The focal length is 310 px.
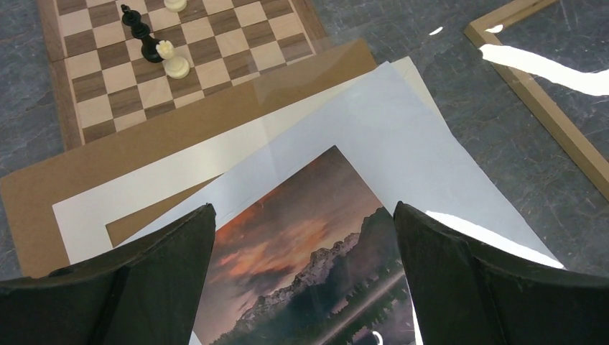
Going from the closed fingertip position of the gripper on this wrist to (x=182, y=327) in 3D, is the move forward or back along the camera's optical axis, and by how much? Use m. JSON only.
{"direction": "back", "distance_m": 0.040}

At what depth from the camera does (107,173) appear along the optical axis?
0.29 meters

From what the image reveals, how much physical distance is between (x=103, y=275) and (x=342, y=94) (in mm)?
281

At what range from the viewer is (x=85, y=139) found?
0.991ft

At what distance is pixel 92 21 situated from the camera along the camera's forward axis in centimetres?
34.1

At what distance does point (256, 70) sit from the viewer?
0.33 meters

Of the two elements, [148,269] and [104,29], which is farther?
[104,29]

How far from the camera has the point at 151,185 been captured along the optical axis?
0.29 meters

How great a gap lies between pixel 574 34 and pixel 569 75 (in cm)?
6.3

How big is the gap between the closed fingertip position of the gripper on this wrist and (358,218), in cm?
15.1

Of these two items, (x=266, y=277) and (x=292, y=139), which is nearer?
(x=266, y=277)

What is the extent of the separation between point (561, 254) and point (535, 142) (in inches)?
4.63

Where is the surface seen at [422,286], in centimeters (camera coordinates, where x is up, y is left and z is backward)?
(-4.2, -4.2, -11.6)

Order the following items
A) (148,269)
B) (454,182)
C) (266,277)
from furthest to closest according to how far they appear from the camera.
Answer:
(454,182)
(266,277)
(148,269)

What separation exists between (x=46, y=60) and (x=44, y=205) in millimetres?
184

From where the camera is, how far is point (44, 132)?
0.33m

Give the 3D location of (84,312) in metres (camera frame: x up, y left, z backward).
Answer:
(-0.028, 0.046, -0.062)

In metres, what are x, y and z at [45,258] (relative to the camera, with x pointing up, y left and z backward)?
(-0.074, 0.233, -0.272)

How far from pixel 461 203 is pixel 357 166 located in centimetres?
10.7

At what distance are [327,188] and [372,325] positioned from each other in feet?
0.42

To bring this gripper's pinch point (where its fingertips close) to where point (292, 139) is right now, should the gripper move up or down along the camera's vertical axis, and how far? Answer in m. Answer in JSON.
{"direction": "up", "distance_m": 0.052}

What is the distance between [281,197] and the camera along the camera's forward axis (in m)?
0.29

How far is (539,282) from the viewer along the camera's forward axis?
0.198 ft

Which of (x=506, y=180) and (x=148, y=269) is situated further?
(x=506, y=180)

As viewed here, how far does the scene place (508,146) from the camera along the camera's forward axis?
0.33 meters

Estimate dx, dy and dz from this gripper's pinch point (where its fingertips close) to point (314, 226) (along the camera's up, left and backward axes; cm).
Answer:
(-3.0, -0.7, -13.8)

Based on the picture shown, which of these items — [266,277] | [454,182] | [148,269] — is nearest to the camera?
[148,269]
